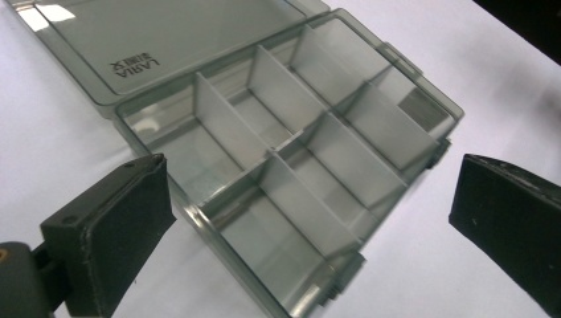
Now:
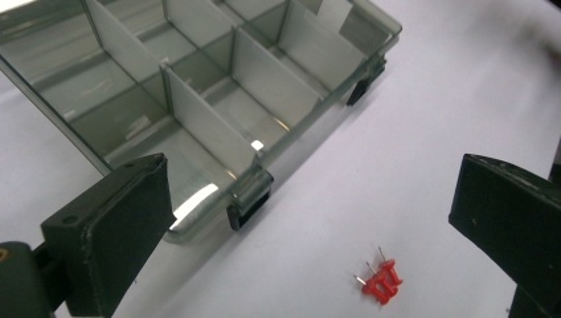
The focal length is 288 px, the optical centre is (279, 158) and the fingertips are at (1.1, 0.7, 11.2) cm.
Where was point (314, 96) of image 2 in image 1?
[396, 180]
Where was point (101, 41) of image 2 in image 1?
[195, 109]
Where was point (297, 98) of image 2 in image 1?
[372, 176]
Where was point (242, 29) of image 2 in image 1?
[332, 114]
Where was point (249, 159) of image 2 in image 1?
[342, 241]
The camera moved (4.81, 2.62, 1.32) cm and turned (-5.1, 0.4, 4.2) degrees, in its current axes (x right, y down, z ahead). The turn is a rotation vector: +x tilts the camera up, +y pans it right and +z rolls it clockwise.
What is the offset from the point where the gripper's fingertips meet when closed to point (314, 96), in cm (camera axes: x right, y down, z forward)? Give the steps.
Match in image 1: (396, 180)
Lens distortion: small
Corrected for the turn = (396, 180) rotated by (5.1, -0.4, -4.2) degrees = (394, 146)
Disparity in x = 394 - 314 = 80 px
Pixels from centre = 394 - 279 = 115 px
Depth = (focal length * move right - pixels from centre * move ahead) / disparity = (288 * 4.81 - 115 * 1.32) / 80 = (1385.28 - 151.8) / 80 = 1233.48 / 80 = 15.4 cm
Right of the camera = (x - centre x) * depth / focal length = (314 - 279) * 15.4 / 288 = 1.9 cm
Down from the camera = (y - centre y) * depth / focal length = (96 - 158) * 15.4 / 288 = -3.3 cm
From the fingertips = (right, down, depth) - fingertips = (1.9, -3.3, 15.4) - (1.1, 0.7, 11.2) = (0.8, -4.0, 4.2) cm
Between the fingers? no
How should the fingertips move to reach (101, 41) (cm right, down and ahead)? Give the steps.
Match in image 1: (195, 109)
Lens distortion: small
Corrected for the turn = (195, 109) rotated by (5.1, -0.4, -4.2) degrees = (187, 89)
Disparity in x = 187 - 101 = 86 px
Pixels from centre = 187 - 279 = -92 px
Depth = (focal length * move right - pixels from centre * move ahead) / disparity = (288 * 4.81 - (-92) * 1.32) / 86 = (1385.28 - (-121.44)) / 86 = 1506.72 / 86 = 17.5 cm
Right of the camera = (x - centre x) * depth / focal length = (101 - 279) * 17.5 / 288 = -10.8 cm
Down from the camera = (y - centre y) * depth / focal length = (41 - 158) * 17.5 / 288 = -7.1 cm
From the fingertips = (right, down, depth) - fingertips = (-10.8, -7.1, 17.5) - (1.1, 0.7, 11.2) = (-11.9, -7.8, 6.3) cm
Between the fingers? no
